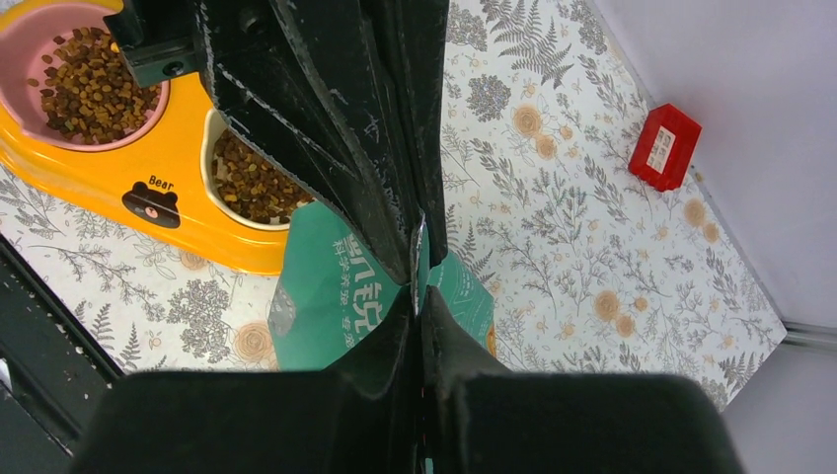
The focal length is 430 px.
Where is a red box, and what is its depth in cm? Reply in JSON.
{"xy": [663, 150], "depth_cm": 57.8}
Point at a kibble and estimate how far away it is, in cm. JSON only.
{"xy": [91, 113], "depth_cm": 38.3}
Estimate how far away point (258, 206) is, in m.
0.408
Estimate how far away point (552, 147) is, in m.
0.552
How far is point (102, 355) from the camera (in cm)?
40.3
